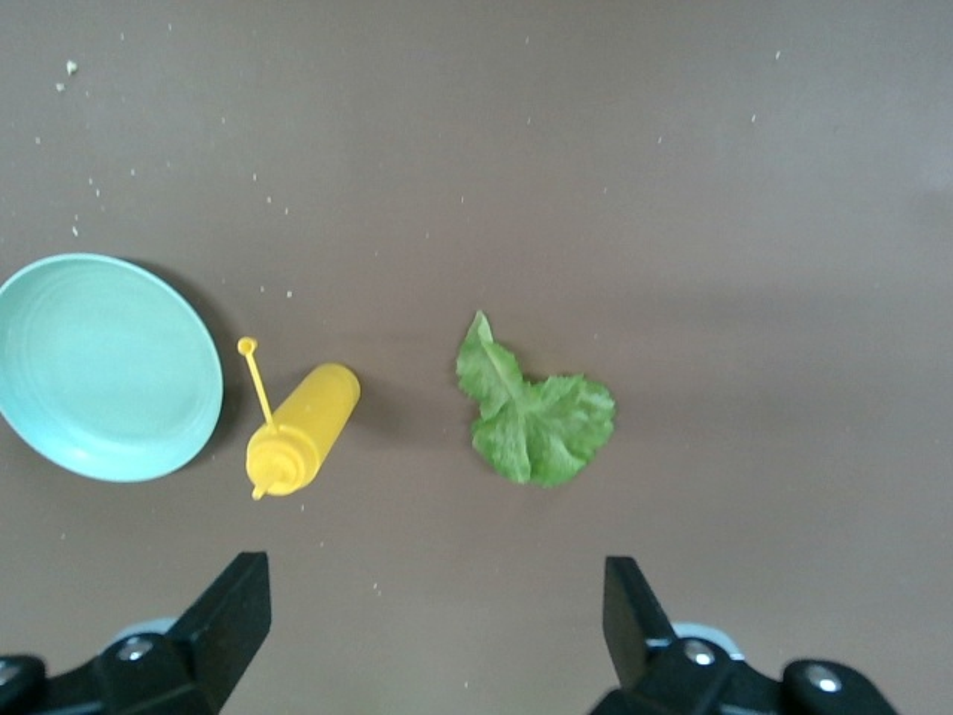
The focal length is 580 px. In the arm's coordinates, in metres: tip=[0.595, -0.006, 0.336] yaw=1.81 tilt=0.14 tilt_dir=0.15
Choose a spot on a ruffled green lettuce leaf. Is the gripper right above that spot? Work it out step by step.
Ruffled green lettuce leaf: pixel (533, 414)
Going straight down, the gripper lands at: (468, 327)
Error right in the picture ~ 0.056 m
Error up in the picture ~ -0.075 m
Picture right, in the arm's axes = (cos(yaw), sin(yaw)) = (cos(1.81), sin(1.81)) = (-0.237, 0.972)
Picture up, in the arm's axes = (-sin(yaw), cos(yaw)) = (-0.972, -0.237)
Move = error right * picture right + error up * picture up = 0.056 * (-0.237, 0.972) + (-0.075) * (-0.972, -0.237) = (0.060, 0.072) m
New position = tip + move = (0.595, -0.006) + (0.060, 0.072) = (0.655, 0.066) m
Distance to move = sqrt(0.060**2 + 0.072**2) = 0.094 m
Lined up (within 0.02 m)? 0.094 >= 0.02, so no
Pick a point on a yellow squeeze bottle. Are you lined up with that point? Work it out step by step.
Yellow squeeze bottle: pixel (301, 431)
Going straight down, the gripper lands at: (468, 327)
Error right in the picture ~ -0.105 m
Error up in the picture ~ -0.039 m
Picture right, in the arm's axes = (cos(yaw), sin(yaw)) = (cos(1.81), sin(1.81)) = (-0.237, 0.972)
Picture up, in the arm's axes = (-sin(yaw), cos(yaw)) = (-0.972, -0.237)
Move = error right * picture right + error up * picture up = -0.105 * (-0.237, 0.972) + (-0.039) * (-0.972, -0.237) = (0.063, -0.093) m
New position = tip + move = (0.595, -0.006) + (0.063, -0.093) = (0.658, -0.099) m
Distance to move = sqrt(0.063**2 + (-0.093)**2) = 0.112 m
Lined up (within 0.02 m)? 0.112 >= 0.02, so no
